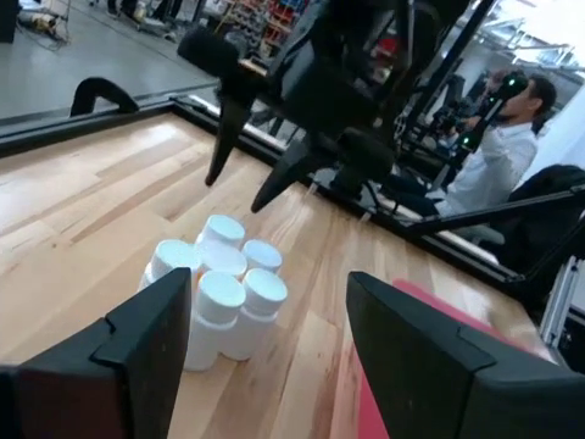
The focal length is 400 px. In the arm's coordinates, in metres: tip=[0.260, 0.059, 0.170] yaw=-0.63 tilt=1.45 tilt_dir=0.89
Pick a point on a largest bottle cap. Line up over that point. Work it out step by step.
Largest bottle cap: pixel (221, 290)
Spot straight below the gripper: below the picture
Offset right in the picture ≈ 0.017 m
Offset up in the picture ≈ 0.136 m
Picture right, in the arm's axes = (cos(yaw), sin(yaw)) = (cos(-0.63), sin(-0.63)) = (0.808, -0.589)
Picture up, in the arm's axes = (-sin(yaw), cos(yaw)) = (0.589, 0.808)
Move = offset right × picture right + offset up × picture up = 0.017 × (0.808, -0.589) + 0.136 × (0.589, 0.808) = (0.094, 0.100) m
Goal = tip + move = (0.260, 0.059) + (0.094, 0.100) = (0.354, 0.159) m
Length of the move = √(0.094² + 0.100²) = 0.137 m
Lined up already (within 0.02 m)? 0.137 ≥ 0.02, so no
